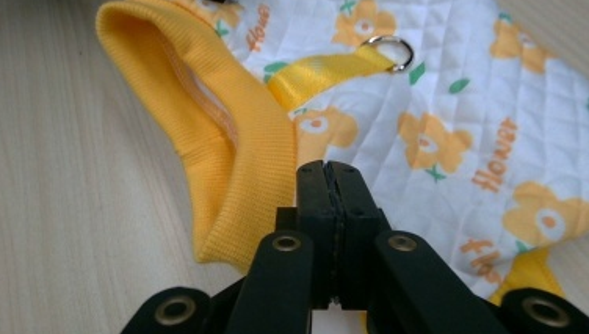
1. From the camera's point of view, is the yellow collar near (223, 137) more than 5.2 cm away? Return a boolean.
True
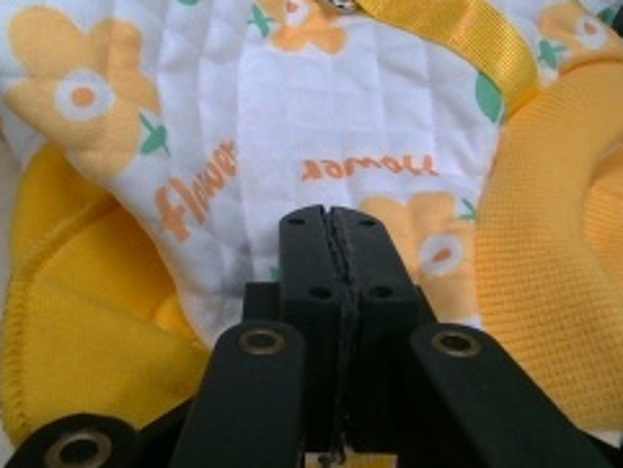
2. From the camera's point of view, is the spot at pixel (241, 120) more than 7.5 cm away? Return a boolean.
True
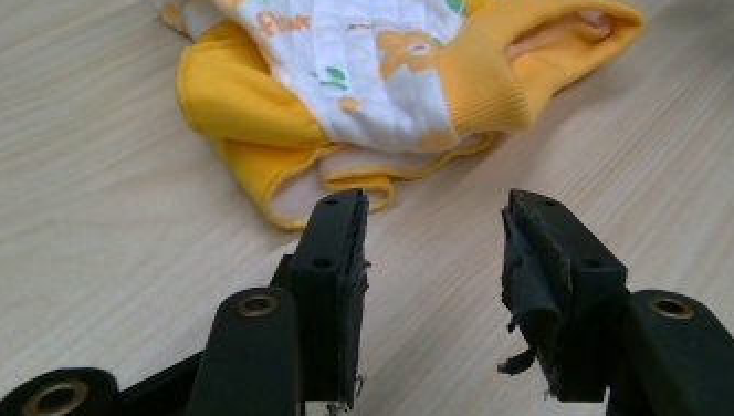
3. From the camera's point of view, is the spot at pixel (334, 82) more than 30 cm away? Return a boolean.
False
